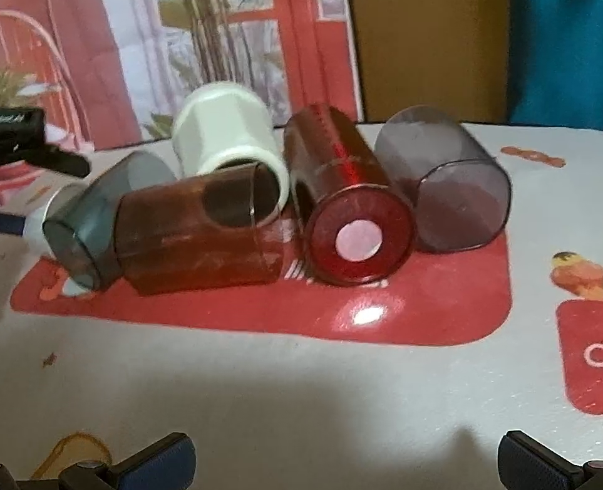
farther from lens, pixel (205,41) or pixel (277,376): pixel (205,41)
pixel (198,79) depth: 73.4 centimeters
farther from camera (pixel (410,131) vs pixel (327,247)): pixel (410,131)
